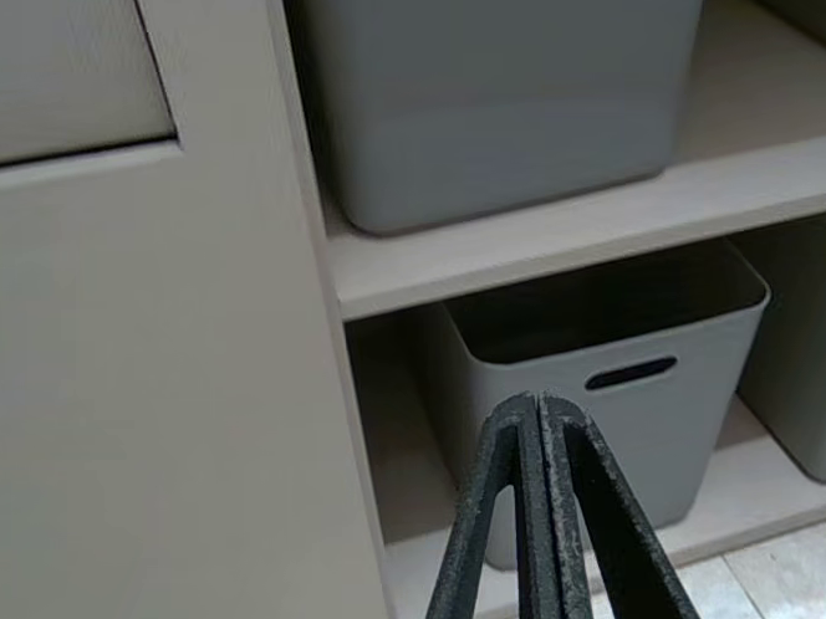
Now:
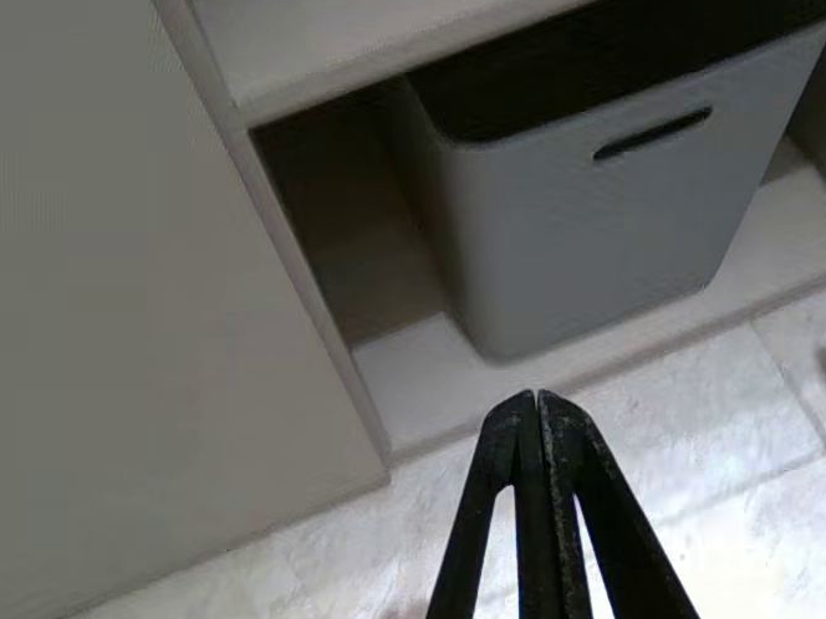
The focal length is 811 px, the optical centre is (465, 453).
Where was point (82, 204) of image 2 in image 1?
[223, 353]
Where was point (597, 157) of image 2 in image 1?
[589, 385]
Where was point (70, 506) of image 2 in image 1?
out of view
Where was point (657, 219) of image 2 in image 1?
[637, 447]
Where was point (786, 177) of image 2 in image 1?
[748, 442]
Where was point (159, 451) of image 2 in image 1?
[212, 585]
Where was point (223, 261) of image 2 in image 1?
[305, 415]
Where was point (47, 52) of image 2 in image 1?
[236, 248]
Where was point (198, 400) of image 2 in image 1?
[256, 538]
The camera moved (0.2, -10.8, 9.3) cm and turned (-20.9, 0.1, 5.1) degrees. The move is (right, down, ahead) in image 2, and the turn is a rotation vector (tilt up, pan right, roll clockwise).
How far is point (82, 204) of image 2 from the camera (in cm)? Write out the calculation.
Match in image 1: (223, 353)
Lens distortion: small
With the camera's turn undone = (223, 353) rotated by (20.9, -0.1, -5.1) degrees = (170, 50)
Parallax in y = 50 − 204 = -154 px
Pixels from centre = 50 − 453 = -403 px
Depth = (focal length × move down − pixels from centre × move ahead) ÷ parallax = (811 × (-10.8) − (-403) × 9.3) ÷ (-154) = (-8758.8 − (-3747.9)) ÷ (-154) = -5010.9 ÷ (-154) = 32.5 cm
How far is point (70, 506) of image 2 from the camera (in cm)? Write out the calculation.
Match in image 1: out of view, so can't triangulate
Estimated depth ≈ 53.1 cm
